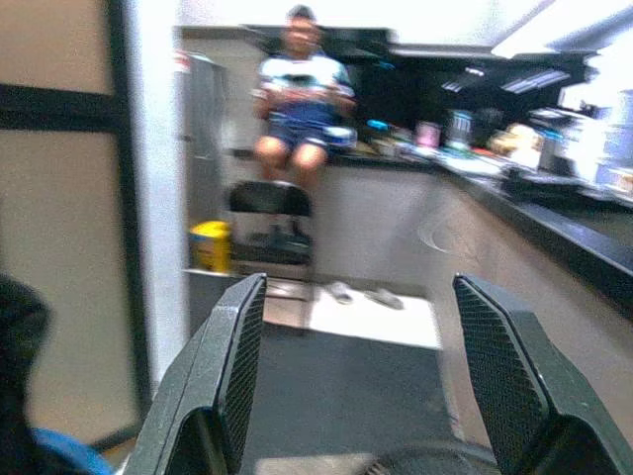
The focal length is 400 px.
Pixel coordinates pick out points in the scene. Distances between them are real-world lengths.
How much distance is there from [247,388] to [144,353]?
3.779 feet

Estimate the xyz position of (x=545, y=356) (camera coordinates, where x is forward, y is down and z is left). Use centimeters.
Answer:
(7.4, 2.3, -4.2)

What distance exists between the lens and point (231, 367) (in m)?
0.072

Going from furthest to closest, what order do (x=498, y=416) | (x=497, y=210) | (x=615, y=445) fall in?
(x=497, y=210)
(x=498, y=416)
(x=615, y=445)

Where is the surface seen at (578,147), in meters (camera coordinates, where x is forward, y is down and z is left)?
(1.338, -0.288, -0.876)

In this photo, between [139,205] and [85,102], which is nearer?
[85,102]

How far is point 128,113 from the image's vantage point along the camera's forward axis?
3.140 ft

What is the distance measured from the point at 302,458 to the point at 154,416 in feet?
3.891

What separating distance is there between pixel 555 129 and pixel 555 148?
67 millimetres

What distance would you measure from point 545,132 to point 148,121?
1255mm

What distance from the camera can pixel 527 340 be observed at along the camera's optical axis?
0.077m

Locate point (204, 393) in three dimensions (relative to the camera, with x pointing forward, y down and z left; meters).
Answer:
(0.067, 0.027, 0.019)

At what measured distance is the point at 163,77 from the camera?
1.065 m

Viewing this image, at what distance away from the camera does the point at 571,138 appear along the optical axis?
134.4cm

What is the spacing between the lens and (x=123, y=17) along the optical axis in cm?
90.8

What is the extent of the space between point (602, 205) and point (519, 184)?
7.31 inches

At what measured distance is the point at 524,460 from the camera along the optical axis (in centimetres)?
7.3

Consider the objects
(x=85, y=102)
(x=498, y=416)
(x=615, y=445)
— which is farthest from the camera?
(x=85, y=102)

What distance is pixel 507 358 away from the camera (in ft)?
0.259

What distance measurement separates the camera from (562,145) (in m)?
1.356

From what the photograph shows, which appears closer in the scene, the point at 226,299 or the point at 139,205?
the point at 226,299

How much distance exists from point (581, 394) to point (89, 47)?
1067 millimetres

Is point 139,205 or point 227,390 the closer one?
point 227,390
